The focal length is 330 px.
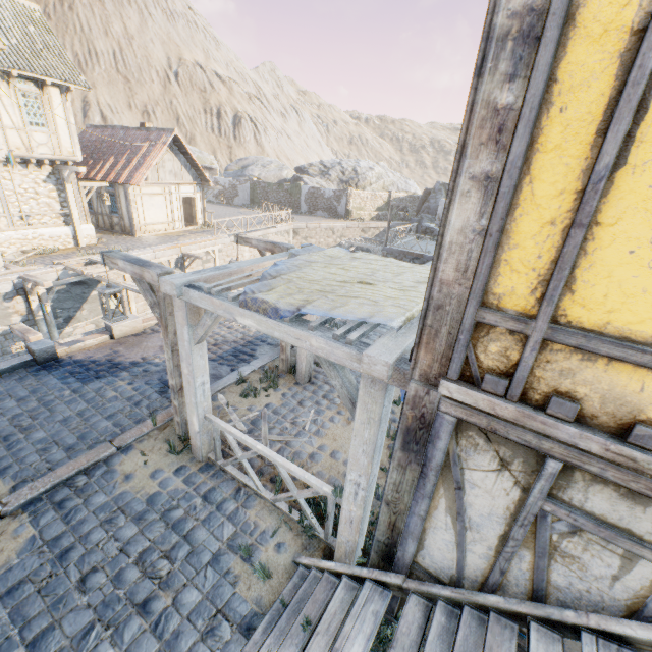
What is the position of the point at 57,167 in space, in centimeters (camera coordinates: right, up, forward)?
(-1252, 739, 1520)

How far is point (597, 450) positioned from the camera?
192cm

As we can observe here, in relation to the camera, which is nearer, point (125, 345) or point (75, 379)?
point (75, 379)

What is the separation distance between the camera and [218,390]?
6.88 metres

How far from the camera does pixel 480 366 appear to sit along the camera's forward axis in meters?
2.20

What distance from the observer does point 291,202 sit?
3791 cm

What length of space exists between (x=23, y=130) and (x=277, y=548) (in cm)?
1860

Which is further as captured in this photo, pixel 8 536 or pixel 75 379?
pixel 75 379

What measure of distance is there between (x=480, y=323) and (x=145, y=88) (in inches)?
3110

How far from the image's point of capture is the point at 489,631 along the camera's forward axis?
7.89 ft

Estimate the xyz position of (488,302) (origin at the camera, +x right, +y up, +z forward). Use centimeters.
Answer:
(102, 15, 205)

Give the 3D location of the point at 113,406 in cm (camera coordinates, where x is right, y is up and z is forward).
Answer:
(-407, -155, 624)

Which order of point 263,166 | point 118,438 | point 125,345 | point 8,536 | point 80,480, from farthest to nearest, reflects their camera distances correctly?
point 263,166
point 125,345
point 118,438
point 80,480
point 8,536

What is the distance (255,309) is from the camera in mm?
3432

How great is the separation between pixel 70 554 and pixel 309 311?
4.13 meters

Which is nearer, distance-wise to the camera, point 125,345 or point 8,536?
point 8,536

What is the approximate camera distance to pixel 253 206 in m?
39.6

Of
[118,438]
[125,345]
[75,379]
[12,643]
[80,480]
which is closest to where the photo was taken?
[12,643]

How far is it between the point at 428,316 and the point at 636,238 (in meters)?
1.12

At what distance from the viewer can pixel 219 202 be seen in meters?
40.4

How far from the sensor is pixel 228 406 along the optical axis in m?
6.41

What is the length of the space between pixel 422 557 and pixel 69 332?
642 inches

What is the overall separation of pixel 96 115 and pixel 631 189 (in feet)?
228
